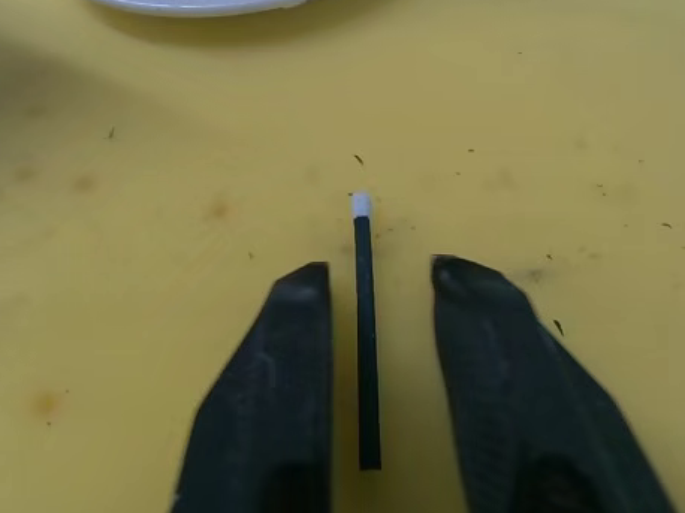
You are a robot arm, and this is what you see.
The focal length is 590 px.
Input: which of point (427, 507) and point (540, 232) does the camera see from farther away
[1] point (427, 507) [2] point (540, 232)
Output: [2] point (540, 232)
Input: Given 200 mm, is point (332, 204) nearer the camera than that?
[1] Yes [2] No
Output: [1] Yes
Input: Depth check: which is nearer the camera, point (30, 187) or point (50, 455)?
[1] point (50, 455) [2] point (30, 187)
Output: [1] point (50, 455)
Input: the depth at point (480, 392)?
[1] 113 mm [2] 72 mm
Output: [2] 72 mm
